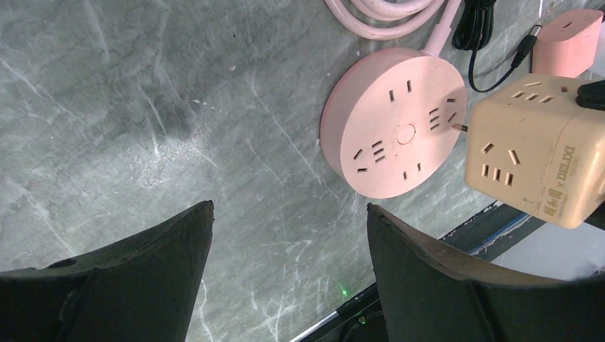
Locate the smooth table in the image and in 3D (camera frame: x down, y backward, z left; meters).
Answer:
(143,107), at (-0.034, -0.159, 0.082)

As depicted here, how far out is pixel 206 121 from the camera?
0.576ft

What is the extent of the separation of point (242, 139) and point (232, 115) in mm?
17

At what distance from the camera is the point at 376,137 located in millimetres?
193

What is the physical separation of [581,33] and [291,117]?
224mm

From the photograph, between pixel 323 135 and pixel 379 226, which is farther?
pixel 323 135

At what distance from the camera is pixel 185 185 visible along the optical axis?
7.50 inches

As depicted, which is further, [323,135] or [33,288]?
[323,135]

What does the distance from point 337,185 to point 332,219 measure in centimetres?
3.4

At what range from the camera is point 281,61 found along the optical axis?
176 millimetres

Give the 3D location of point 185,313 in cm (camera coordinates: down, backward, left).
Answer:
(5.2, -11.3, 4.3)

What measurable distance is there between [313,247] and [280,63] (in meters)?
0.159

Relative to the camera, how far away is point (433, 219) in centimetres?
32.1

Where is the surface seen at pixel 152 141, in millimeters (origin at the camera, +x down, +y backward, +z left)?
(-17, -169, 83)

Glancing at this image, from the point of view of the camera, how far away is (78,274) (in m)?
0.062

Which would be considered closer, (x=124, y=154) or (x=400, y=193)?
(x=124, y=154)

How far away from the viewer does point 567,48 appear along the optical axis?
22.7 cm

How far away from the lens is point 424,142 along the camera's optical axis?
8.38 inches
